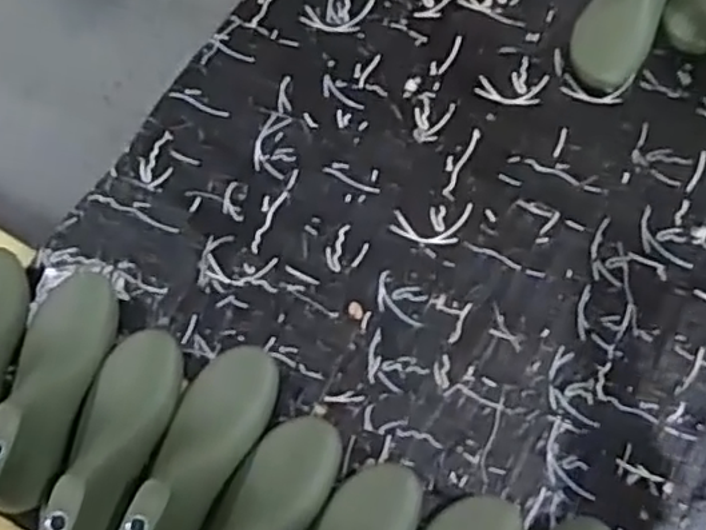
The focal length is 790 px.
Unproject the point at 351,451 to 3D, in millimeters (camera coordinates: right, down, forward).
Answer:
(-1, 147, 612)

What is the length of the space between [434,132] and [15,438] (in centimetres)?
42.9

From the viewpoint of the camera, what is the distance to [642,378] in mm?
626

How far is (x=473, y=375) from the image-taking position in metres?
0.632

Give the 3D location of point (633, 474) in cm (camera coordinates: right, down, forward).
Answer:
(21.7, 16.2, 59.8)

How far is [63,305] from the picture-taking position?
65.9 cm

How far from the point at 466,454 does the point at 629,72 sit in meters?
0.379

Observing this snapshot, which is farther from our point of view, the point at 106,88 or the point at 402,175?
the point at 106,88

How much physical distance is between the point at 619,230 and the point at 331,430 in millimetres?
301

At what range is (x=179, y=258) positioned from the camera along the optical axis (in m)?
0.683

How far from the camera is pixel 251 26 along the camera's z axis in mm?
779

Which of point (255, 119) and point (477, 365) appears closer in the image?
point (477, 365)

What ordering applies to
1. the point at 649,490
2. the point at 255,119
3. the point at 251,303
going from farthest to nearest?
the point at 255,119, the point at 251,303, the point at 649,490

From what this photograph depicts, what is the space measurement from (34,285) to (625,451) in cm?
50.3

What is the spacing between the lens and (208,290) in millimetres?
672

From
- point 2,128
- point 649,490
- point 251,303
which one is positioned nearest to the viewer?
point 649,490

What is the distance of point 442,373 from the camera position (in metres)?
0.633

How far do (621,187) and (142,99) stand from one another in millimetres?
488

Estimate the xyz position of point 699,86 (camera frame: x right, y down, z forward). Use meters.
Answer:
(0.321, -0.165, 0.730)

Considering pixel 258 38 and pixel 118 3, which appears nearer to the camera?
pixel 258 38

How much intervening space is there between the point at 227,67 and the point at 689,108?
0.432 meters

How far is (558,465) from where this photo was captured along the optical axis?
1.977ft

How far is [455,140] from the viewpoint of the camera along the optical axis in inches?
28.27
